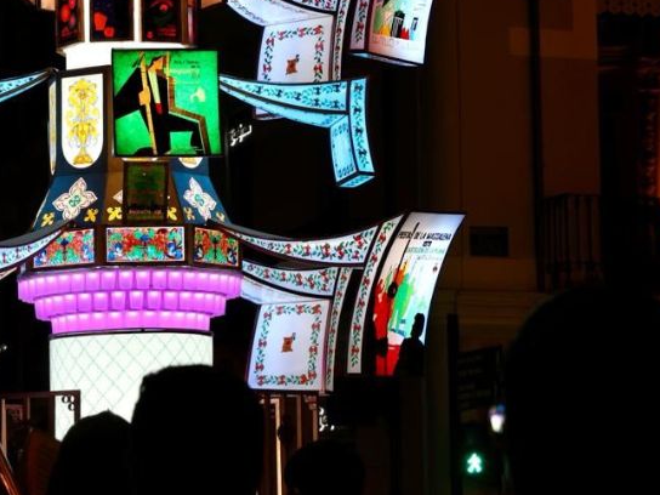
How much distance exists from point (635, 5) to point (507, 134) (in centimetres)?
220

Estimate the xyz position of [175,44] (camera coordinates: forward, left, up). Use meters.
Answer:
(19.75, 1.32, 1.73)

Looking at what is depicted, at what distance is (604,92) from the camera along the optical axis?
25.3 m

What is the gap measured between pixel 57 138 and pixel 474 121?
507 centimetres

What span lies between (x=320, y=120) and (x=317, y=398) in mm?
2477

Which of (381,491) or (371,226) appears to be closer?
(371,226)

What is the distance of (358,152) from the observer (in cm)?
2030

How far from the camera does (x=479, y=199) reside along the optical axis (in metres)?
23.5

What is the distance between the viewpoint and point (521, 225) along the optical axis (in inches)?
935

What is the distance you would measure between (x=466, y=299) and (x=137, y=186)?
15.1ft

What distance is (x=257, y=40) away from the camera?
2820 centimetres

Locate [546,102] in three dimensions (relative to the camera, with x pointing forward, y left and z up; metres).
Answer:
(23.96, -2.24, 1.50)

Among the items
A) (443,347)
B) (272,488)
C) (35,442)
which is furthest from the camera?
(443,347)

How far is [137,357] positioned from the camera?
20.2 metres

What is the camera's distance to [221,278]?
20162mm

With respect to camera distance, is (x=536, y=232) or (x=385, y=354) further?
(x=536, y=232)

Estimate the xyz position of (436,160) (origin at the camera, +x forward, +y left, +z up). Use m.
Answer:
(23.46, -1.07, 0.88)

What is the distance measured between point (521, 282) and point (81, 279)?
5.43m

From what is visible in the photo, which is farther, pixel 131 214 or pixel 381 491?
pixel 381 491

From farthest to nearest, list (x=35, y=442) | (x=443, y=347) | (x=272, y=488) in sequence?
(x=443, y=347) > (x=272, y=488) > (x=35, y=442)

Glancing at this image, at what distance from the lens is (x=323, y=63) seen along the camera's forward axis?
20.9m

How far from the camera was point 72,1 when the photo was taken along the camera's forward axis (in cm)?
1997

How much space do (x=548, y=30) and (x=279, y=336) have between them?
5.06 metres
